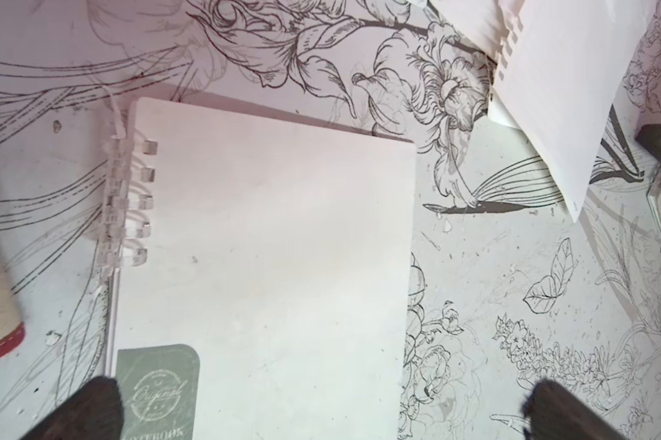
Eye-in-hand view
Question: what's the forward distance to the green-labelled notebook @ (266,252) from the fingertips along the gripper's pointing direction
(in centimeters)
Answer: 9.0

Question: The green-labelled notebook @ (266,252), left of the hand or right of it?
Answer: left

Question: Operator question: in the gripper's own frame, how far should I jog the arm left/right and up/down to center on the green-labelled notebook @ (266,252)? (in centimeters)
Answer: left: 2.7, then down: 3.0

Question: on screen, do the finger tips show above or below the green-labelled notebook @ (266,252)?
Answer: below

